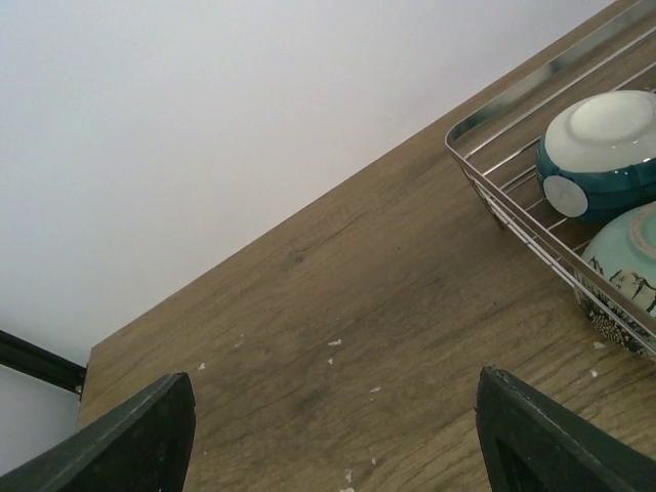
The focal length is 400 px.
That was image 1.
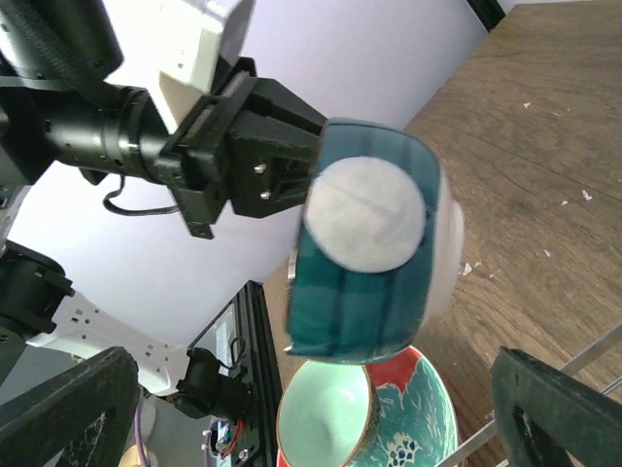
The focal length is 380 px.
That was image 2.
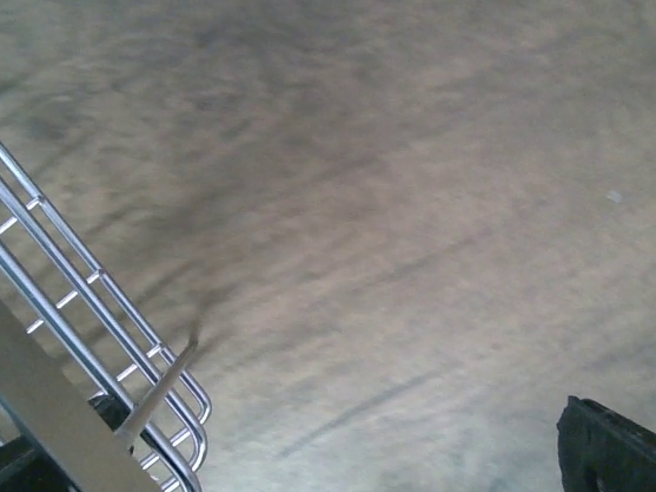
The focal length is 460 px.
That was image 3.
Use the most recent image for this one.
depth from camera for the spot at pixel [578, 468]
Roughly 8.5 centimeters

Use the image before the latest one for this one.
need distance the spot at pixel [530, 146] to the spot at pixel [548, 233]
Roughly 13.4 centimeters

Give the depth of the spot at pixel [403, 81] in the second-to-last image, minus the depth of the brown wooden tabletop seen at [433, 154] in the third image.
56.8 centimeters

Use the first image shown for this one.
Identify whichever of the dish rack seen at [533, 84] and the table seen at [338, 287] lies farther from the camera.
The table

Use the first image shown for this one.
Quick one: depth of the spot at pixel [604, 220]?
Roughly 32.1 centimeters

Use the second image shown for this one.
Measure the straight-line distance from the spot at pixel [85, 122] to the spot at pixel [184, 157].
Roughly 8.5 centimeters

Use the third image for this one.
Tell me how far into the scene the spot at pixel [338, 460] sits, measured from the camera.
Roughly 17.9 centimeters

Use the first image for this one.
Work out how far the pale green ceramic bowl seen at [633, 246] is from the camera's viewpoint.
Roughly 25.0 centimeters

